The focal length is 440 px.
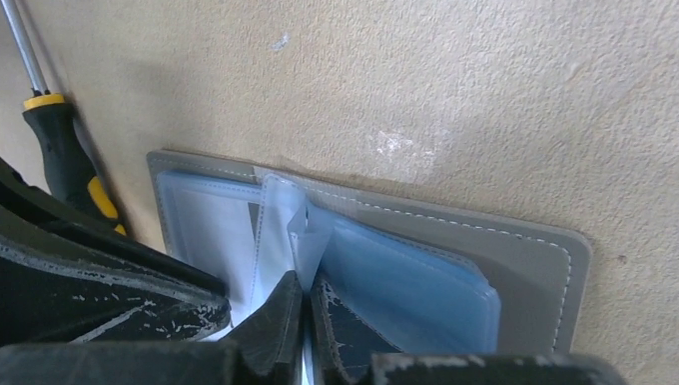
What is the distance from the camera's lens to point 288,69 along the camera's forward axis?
0.13 m

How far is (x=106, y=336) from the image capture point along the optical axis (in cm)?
13.1

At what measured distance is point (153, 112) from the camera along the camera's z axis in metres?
0.17

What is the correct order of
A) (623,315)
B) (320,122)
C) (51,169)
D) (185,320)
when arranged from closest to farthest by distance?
1. (623,315)
2. (320,122)
3. (185,320)
4. (51,169)

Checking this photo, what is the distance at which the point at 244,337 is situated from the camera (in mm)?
84

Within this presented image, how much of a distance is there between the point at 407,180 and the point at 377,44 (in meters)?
0.04

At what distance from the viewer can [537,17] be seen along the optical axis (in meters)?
0.09

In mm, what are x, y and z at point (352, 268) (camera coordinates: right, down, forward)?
(4, 23, 133)

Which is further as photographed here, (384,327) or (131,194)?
(131,194)

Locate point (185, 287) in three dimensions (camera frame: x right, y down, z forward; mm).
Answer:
(-53, 33, 146)

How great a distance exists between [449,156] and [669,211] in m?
0.05

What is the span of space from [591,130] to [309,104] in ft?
0.23

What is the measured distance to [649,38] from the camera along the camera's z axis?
0.270ft

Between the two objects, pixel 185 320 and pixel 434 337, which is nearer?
pixel 434 337

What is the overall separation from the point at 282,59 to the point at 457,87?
5.2 centimetres

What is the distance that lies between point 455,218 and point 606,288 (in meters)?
0.04

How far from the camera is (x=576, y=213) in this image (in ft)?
0.33

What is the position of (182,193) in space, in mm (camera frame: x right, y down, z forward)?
(-63, 0, 169)

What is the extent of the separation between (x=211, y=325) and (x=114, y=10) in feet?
0.41

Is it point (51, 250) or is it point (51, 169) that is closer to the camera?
point (51, 250)

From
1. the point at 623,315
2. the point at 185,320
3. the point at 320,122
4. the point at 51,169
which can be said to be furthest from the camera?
the point at 51,169

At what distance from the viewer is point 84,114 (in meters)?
0.20

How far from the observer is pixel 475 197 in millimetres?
111
